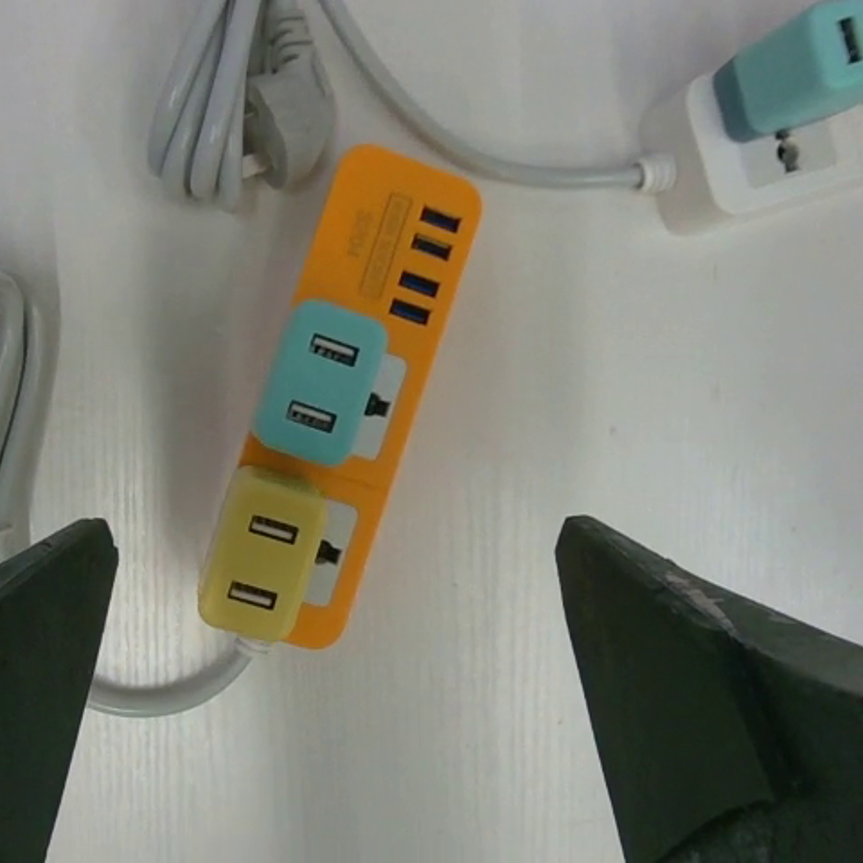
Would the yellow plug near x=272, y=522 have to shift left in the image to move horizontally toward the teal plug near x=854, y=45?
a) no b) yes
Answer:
a)
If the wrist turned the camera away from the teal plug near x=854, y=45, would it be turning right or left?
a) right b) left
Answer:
b)
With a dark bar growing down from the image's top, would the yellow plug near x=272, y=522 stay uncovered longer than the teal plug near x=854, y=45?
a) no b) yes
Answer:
b)
